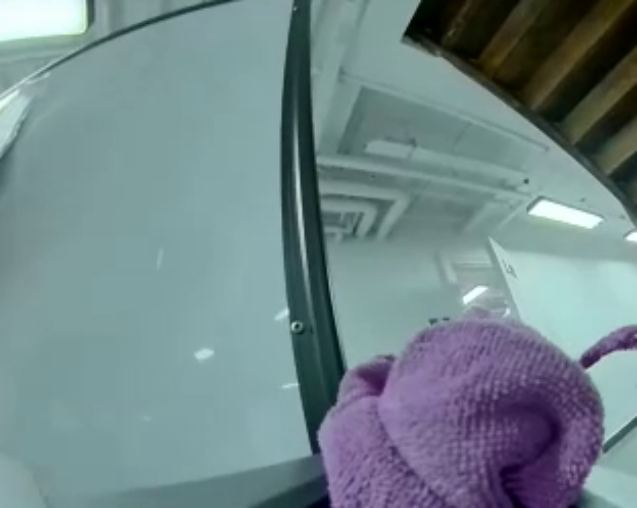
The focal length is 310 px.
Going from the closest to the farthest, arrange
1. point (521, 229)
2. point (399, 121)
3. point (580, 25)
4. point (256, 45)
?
1. point (256, 45)
2. point (580, 25)
3. point (399, 121)
4. point (521, 229)

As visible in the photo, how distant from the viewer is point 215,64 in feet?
0.938

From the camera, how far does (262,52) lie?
28.8 cm

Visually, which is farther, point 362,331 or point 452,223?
point 452,223

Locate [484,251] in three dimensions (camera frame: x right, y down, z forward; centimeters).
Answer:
(146.0, -4.8, 248.0)

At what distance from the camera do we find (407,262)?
2301 mm

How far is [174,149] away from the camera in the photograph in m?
0.222

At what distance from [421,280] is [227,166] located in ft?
7.208

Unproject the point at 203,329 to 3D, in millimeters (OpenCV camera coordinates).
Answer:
(-57, 34, 153)

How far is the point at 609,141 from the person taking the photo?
109.9cm

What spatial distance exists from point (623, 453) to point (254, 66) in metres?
3.228

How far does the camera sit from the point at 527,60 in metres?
1.127

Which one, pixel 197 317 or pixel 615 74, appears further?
pixel 615 74

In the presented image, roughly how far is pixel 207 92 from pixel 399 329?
1954mm

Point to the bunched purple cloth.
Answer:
[454, 474]

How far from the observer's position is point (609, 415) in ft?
5.597

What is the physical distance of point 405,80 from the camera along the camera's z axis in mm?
1420

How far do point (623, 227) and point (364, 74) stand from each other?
4.016 metres
